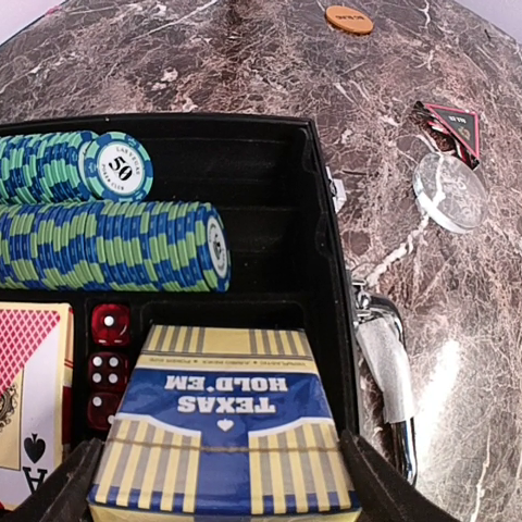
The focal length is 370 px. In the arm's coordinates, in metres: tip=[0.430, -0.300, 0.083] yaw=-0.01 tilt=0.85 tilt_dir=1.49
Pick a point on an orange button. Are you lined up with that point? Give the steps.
Orange button: at (347, 19)
Going straight down, the gripper lands at: (222, 460)
Gap right in the picture ~ 0.136 m
Gap up in the picture ~ 0.349 m
Picture right, in the arm's axes = (cos(yaw), sin(yaw)) = (cos(-0.01), sin(-0.01)) = (1.000, -0.010)
Picture up, in the arm's axes = (-sin(yaw), cos(yaw)) = (0.010, 1.000)
Move = gap right * picture right + gap up * picture up = 0.136 * (1.000, -0.010) + 0.349 * (0.010, 1.000) = (0.139, 0.348) m
New position = tip + move = (0.430, -0.300) + (0.139, 0.348) = (0.569, 0.048) m
Length of the move = sqrt(0.139**2 + 0.348**2) = 0.375 m
Lined up (within 0.02 m)? 0.375 >= 0.02, so no
